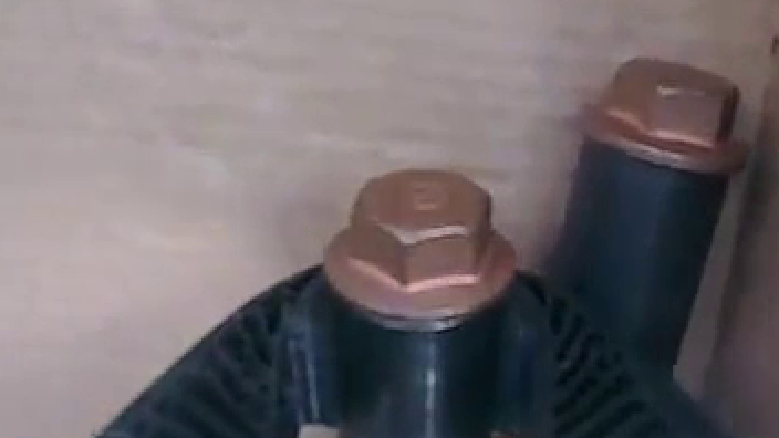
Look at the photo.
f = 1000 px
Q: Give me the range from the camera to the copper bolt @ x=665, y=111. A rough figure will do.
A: The image puts the copper bolt @ x=665, y=111 at a depth of 12 centimetres.
